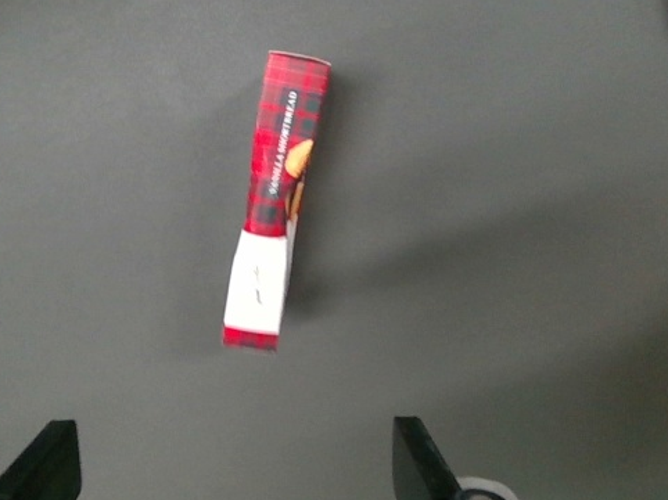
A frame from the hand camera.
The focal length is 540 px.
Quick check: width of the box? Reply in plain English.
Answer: The physical width of the box comes out to 3.6cm.
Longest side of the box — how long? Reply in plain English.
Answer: Based on the photo, the length of the box is estimated at 20.1cm.
